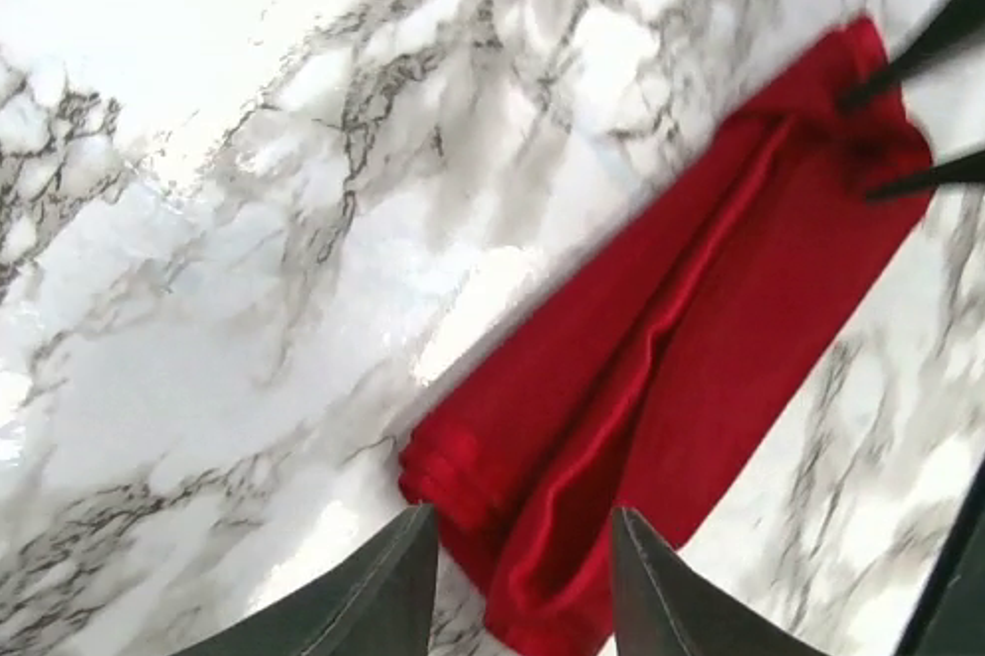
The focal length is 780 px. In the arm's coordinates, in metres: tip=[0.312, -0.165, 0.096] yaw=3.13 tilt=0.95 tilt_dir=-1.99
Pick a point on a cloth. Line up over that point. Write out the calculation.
Cloth: at (635, 395)
Going straight down, the gripper lands at: (410, 492)
Error right in the picture ≈ 0.071 m
Error up in the picture ≈ 0.027 m
Picture right, in the arm's axes = (cos(yaw), sin(yaw)) = (cos(3.13), sin(3.13)) = (-1.000, 0.012)
Picture up, in the arm's axes = (-sin(yaw), cos(yaw)) = (-0.012, -1.000)
Move = error right × picture right + error up × picture up = 0.071 × (-1.000, 0.012) + 0.027 × (-0.012, -1.000) = (-0.071, -0.026) m
Goal = tip + move = (0.312, -0.165) + (-0.071, -0.026) = (0.241, -0.191) m
Length of the move = √((-0.071)² + (-0.026)²) = 0.076 m
Already lined up (within 0.02 m)? 0.076 ≥ 0.02, so no
